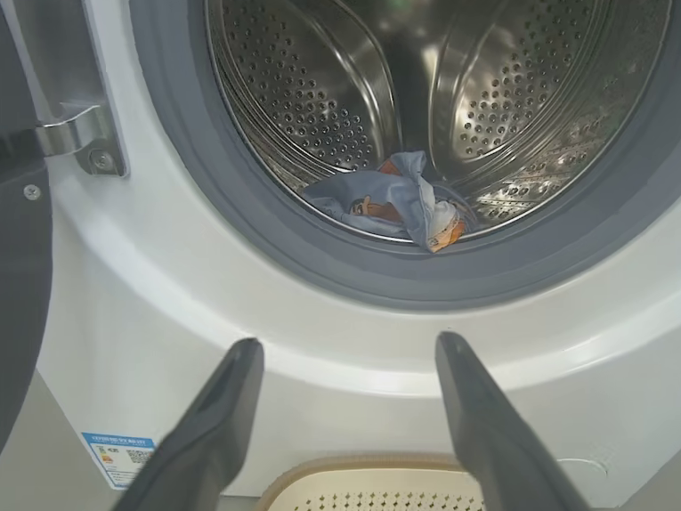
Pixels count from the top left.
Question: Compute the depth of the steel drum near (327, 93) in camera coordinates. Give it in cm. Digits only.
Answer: 54

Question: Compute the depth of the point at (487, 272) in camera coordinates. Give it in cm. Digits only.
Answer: 30

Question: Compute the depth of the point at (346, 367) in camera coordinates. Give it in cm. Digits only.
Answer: 35

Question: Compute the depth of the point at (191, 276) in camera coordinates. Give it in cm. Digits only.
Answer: 31

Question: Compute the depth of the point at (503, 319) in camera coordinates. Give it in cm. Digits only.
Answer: 32

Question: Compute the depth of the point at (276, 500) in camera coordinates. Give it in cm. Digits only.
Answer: 36

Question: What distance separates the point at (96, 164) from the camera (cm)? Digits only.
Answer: 25

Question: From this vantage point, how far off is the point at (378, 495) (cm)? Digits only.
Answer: 40

